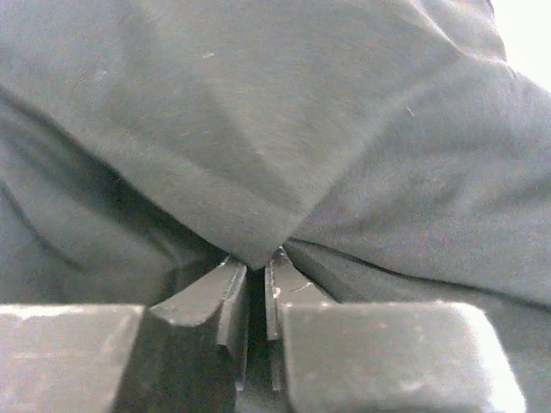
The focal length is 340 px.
- What depth would a depth sensor at the camera report for the point at column 275, row 129? (in inches)
- 5.2 inches, roughly.
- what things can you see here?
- there's dark grey fabric, the two gripper jaws, and a bit of bright white background in the top right corner.
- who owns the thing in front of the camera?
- can't tell from the photo
- delta depth the spot at pixel column 435, row 66 vs the spot at pixel column 108, row 132? (in inches)
- 1.7 inches more distance.
- Is the spot at pixel column 499, row 311 at a shallower depth than the spot at pixel column 122, row 60? (Y/N)
- N
- What's the range from the camera to the spot at pixel column 360, row 211? (in inches)
- 5.6 inches from the camera.
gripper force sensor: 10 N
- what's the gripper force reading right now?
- 10 N
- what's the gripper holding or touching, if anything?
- some dark grey fabric
